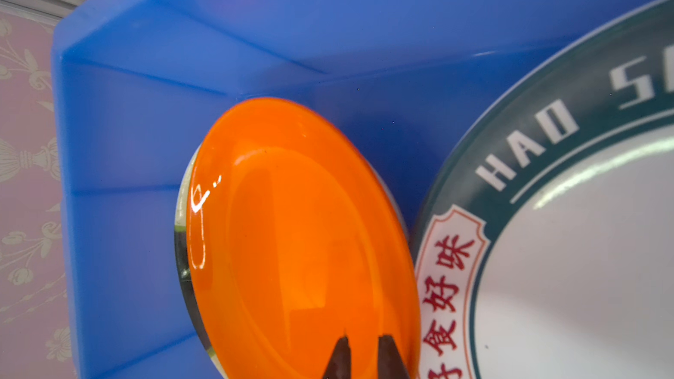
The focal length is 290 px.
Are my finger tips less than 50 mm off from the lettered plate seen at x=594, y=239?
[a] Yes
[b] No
b
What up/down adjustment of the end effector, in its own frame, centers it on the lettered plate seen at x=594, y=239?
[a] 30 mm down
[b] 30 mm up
b
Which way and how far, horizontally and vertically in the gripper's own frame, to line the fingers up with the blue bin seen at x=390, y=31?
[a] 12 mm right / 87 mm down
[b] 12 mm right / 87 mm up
b
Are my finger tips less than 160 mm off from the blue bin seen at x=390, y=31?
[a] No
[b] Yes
b
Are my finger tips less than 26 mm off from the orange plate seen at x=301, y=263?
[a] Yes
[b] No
b
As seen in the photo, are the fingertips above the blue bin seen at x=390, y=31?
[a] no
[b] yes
a
